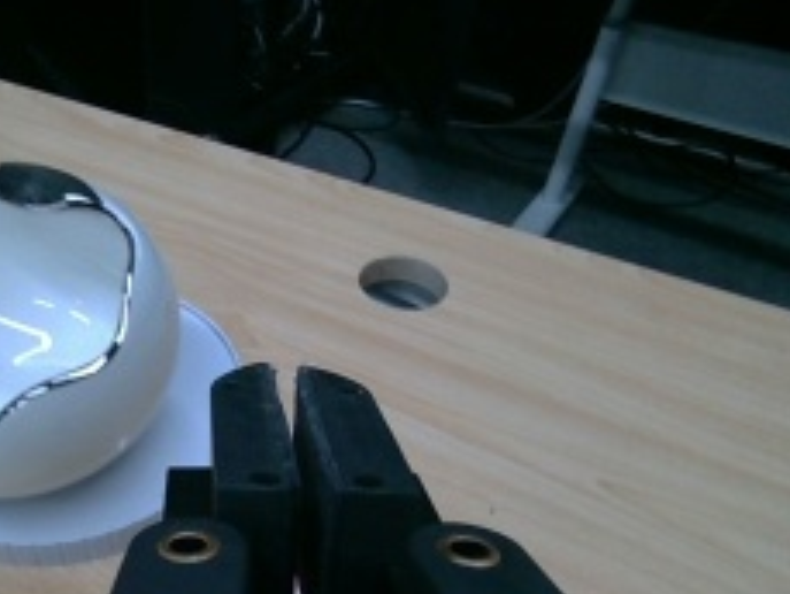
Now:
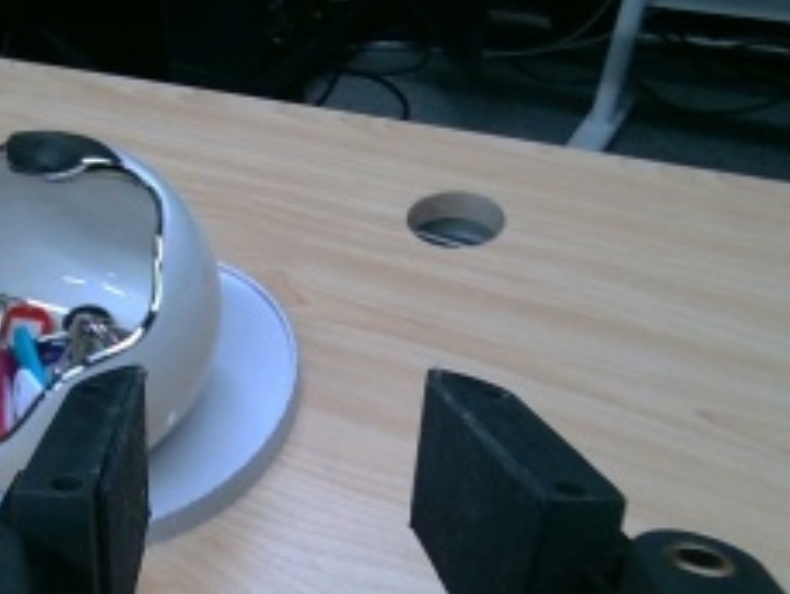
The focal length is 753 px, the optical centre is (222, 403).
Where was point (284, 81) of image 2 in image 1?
[259, 125]
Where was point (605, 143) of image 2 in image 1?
[552, 222]
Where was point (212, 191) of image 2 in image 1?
[180, 231]
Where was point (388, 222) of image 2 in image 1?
[341, 279]
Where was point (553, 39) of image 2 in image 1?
[514, 117]
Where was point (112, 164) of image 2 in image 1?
[91, 202]
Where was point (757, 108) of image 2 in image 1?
[692, 205]
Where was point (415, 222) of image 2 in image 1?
[366, 282]
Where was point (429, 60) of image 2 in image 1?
[398, 122]
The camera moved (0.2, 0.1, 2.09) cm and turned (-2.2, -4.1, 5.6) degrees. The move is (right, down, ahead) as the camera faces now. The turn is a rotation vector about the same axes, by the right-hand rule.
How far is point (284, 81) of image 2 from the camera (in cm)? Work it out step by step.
Same point in image 1: (259, 125)
Lens distortion: small
Corrected for the turn = (259, 125) rotated by (2.2, 4.1, -5.6) degrees = (285, 85)
Disparity in y = 85 - 81 = 4 px, too small to triangulate
Depth ~ 169.7 cm
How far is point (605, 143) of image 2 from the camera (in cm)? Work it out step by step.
Same point in image 1: (552, 222)
Lens distortion: small
Corrected for the turn = (552, 222) rotated by (2.2, 4.1, -5.6) degrees = (601, 149)
Disparity in y = 149 - 143 = 6 px, too small to triangulate
Depth ~ 147.9 cm
